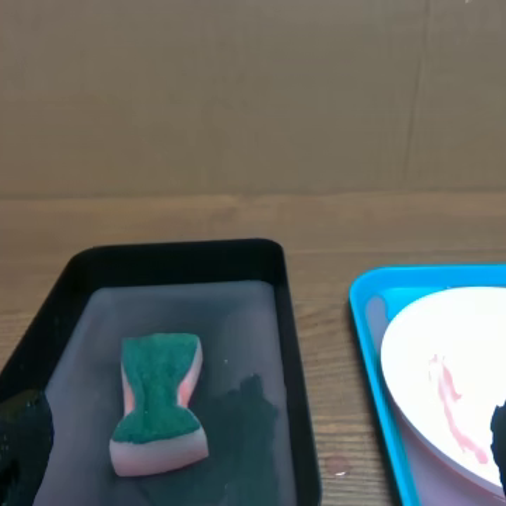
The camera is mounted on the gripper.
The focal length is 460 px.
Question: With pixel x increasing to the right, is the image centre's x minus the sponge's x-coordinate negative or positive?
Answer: positive

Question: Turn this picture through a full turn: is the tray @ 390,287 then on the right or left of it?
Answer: right

